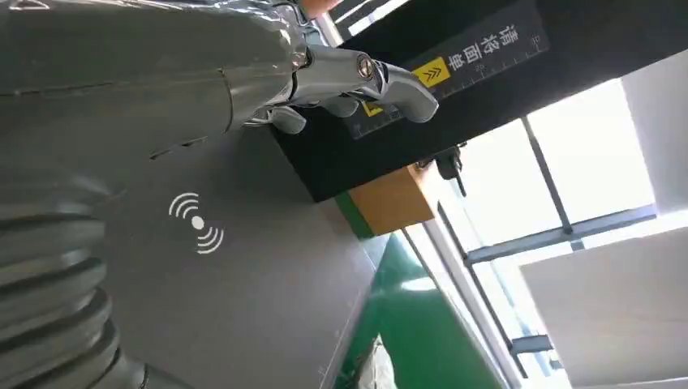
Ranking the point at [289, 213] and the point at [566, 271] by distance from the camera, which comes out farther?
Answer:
the point at [566, 271]
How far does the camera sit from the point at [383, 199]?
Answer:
about 57 centimetres
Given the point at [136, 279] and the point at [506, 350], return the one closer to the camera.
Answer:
the point at [136, 279]
